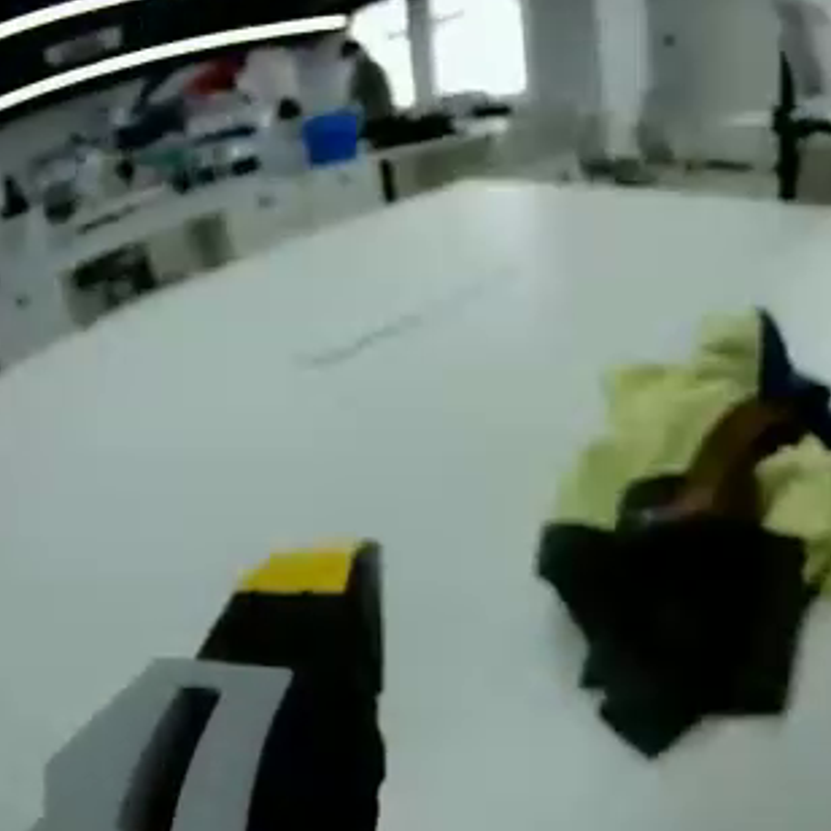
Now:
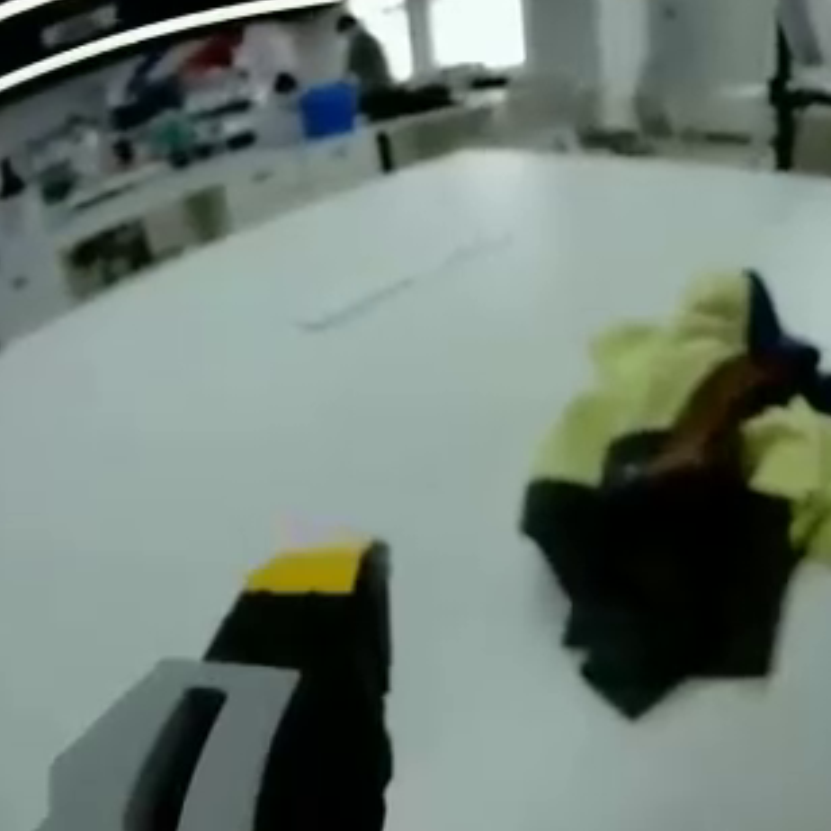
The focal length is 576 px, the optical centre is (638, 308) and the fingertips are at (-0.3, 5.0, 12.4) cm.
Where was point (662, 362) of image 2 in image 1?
[676, 406]
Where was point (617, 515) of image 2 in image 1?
[635, 559]
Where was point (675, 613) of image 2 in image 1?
[692, 656]
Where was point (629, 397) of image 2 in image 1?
[645, 442]
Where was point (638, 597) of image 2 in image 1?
[655, 641]
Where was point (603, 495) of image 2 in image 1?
[620, 539]
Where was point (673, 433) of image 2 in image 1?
[688, 477]
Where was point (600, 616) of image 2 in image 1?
[617, 660]
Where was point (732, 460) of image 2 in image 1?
[746, 502]
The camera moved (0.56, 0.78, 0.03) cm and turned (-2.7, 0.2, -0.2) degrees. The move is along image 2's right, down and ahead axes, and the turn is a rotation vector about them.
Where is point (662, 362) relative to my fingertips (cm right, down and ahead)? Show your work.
Same point in image 1: (676, 406)
Lens distortion: small
Corrected for the turn = (676, 406) rotated by (2.7, -0.2, 0.2) degrees = (673, 378)
Disparity in y = 378 - 362 = 16 px
Pixels from centre = 378 - 308 = 70 px
Depth = (focal length * move down - pixels from centre * move ahead) / disparity = (576 * 0.78 - 70 * 0.03) / 16 = (449.28 - 2.1) / 16 = 447.18 / 16 = 27.9 cm
Right of the camera = (x - centre x) * depth / focal length = (662 - 638) * 27.9 / 576 = 1.2 cm
Down from the camera = (y - centre y) * depth / focal length = (362 - 308) * 27.9 / 576 = 2.6 cm
Offset = (right, down, depth) - fingertips = (1.2, 2.6, 27.9) - (-0.3, 5.0, 12.4) = (1.5, -2.4, 15.5) cm
Between the fingers? no
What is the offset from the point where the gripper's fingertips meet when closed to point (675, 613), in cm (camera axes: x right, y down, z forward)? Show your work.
Same point in image 1: (692, 656)
Lens distortion: too large to triangulate
Estimated depth ~ 21.4 cm
Right of the camera ~ 1.6 cm
Down from the camera ~ 12.6 cm
Offset = (right, down, depth) - fingertips = (1.6, 12.6, 21.4) - (-0.3, 5.0, 12.4) = (1.9, 7.6, 9.0) cm
Between the fingers? no
